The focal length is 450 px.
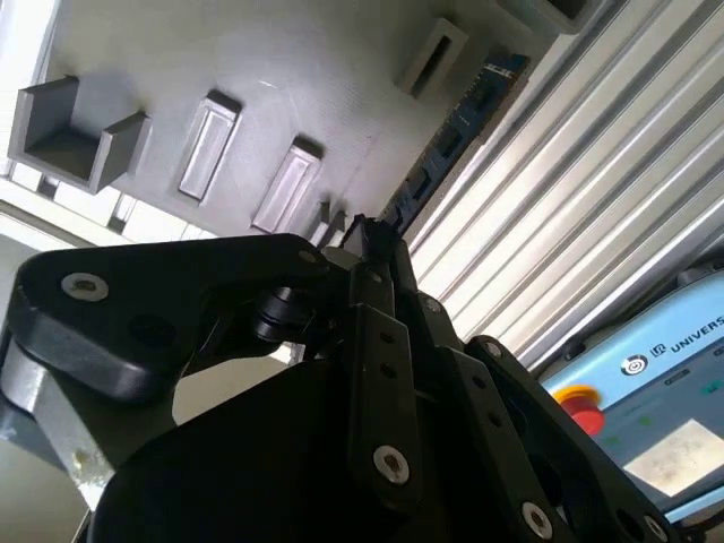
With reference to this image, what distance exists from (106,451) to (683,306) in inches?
12.45

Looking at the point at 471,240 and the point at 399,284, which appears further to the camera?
the point at 471,240

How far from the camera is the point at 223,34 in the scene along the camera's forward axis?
208 mm

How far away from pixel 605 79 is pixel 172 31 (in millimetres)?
218

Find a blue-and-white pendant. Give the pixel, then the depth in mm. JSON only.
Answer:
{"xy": [645, 384], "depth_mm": 311}

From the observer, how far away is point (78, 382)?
0.07 m

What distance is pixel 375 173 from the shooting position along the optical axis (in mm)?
246

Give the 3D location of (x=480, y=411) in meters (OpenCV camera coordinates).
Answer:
(0.022, 0.026, 0.081)

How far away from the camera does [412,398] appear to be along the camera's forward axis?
0.260 feet

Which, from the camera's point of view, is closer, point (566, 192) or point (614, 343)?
point (566, 192)

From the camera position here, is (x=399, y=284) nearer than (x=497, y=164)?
Yes

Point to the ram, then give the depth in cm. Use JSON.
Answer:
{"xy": [453, 136], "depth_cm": 14.8}

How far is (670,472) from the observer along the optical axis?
361 millimetres

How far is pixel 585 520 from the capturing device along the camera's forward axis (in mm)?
80

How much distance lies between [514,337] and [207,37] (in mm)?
265

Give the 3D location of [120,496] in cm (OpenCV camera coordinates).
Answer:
(-2.8, 2.6, 5.1)

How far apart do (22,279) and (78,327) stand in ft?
0.04

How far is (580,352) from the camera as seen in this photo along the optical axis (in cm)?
31.1

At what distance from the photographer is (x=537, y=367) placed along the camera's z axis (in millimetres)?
334
